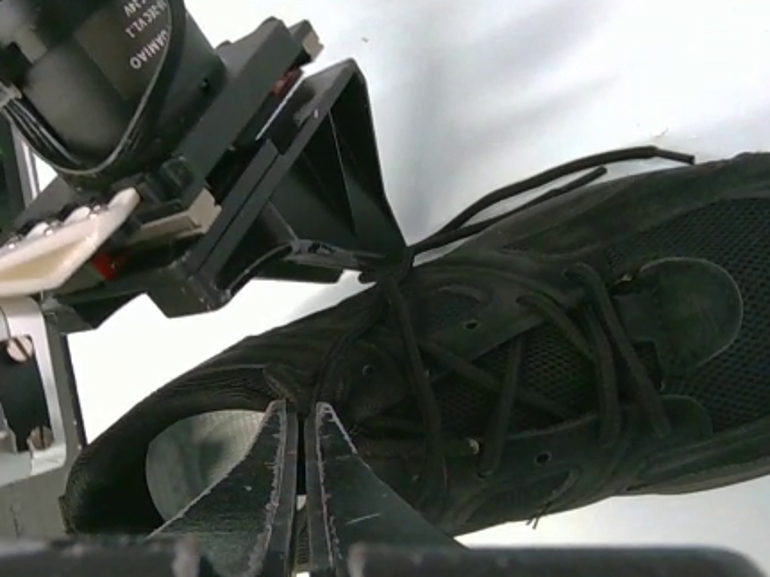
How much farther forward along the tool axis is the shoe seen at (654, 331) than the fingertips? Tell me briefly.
About 1.3 inches, forward only.
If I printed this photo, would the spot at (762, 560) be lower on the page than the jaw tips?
Yes.
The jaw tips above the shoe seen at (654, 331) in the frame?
No.
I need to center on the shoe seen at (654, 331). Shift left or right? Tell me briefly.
The shoe seen at (654, 331)? right.
